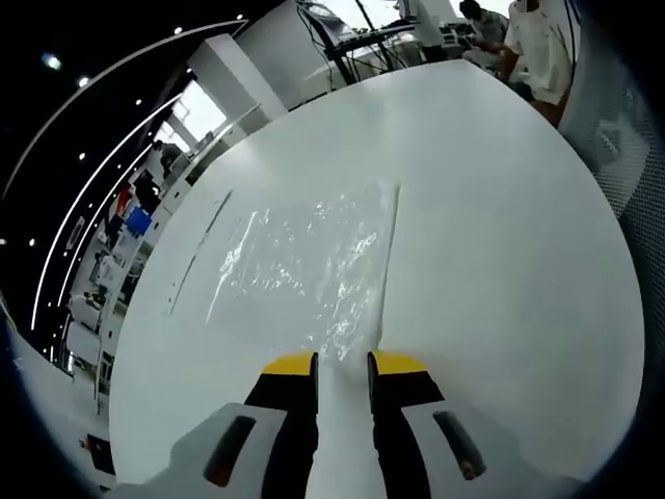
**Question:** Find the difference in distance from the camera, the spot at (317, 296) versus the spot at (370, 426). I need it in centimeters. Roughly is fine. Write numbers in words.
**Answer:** Seven centimetres.

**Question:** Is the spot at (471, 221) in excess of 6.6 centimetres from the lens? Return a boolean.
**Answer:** True

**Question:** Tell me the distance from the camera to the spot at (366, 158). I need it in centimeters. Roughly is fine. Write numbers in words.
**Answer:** Twenty-five centimetres.

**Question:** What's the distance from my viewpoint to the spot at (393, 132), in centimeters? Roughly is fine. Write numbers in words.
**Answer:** Twenty-six centimetres.

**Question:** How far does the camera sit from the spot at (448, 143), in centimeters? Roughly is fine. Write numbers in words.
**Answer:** Twenty centimetres.

